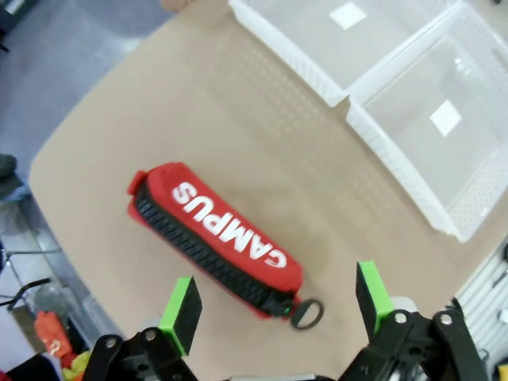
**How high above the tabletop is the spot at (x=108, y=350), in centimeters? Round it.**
27 centimetres.

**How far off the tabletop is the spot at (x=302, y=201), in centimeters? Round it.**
0 centimetres.

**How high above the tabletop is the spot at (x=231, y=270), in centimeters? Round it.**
10 centimetres.

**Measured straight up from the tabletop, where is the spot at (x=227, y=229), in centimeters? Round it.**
4 centimetres.

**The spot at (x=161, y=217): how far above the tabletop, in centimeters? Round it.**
10 centimetres.

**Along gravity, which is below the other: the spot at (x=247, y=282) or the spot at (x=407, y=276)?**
The spot at (x=407, y=276).

